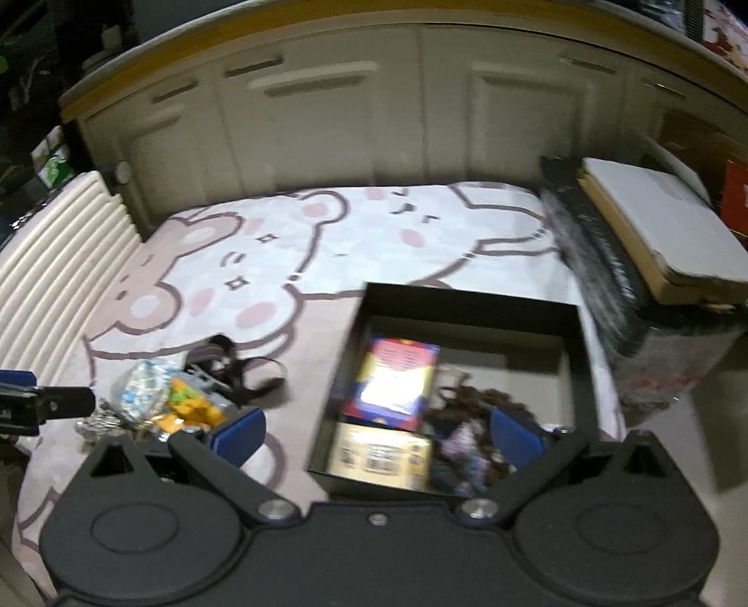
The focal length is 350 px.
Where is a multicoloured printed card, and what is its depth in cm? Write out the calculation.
Position in the image: (393, 382)
Endpoints: (359, 373), (429, 390)
Apparent span = √((429 - 359)² + (390 - 373)²) = 72 px
Real span ≈ 6.3 cm
Depth = focal length × real span / apparent span = 350 × 6.3 / 72 = 30.6 cm
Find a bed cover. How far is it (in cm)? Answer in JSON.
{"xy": [274, 272], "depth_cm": 43.9}
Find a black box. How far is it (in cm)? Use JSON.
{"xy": [538, 335], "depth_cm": 31.2}
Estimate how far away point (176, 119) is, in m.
0.481
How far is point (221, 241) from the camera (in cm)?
51.2
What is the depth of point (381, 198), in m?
0.538
